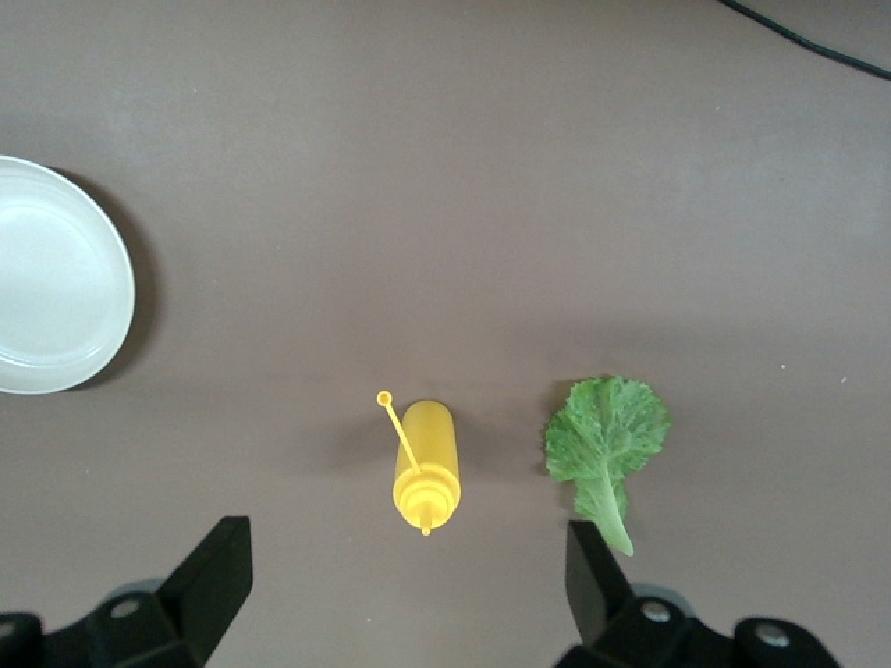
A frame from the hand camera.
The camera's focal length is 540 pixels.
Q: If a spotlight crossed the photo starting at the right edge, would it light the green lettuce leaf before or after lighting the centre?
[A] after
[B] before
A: [B]
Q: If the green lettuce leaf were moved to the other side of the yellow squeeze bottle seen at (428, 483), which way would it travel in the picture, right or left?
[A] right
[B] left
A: [B]
